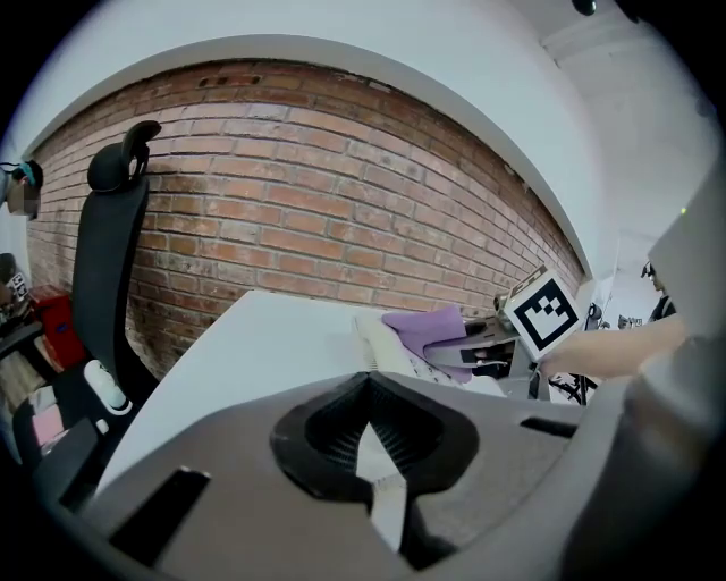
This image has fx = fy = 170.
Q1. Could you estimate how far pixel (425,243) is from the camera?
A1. 54.0 cm

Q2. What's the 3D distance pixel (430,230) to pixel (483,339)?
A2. 44.6 cm

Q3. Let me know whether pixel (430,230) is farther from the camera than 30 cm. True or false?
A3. true

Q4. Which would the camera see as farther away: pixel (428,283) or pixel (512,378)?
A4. pixel (428,283)

